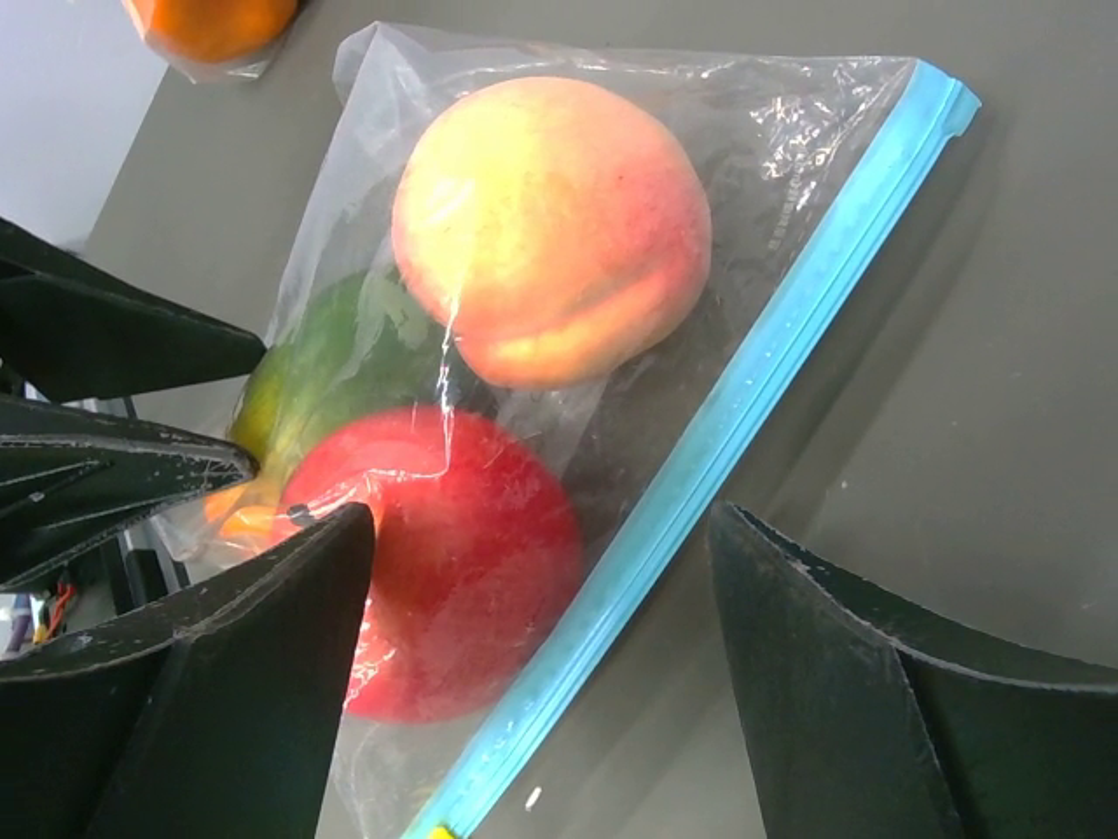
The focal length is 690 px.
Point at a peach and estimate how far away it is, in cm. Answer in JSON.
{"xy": [551, 229], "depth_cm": 15.0}
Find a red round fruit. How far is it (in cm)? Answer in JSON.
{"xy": [463, 579], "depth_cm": 15.4}
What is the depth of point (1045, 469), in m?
0.13
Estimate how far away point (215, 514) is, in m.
0.22
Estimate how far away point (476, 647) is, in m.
0.16
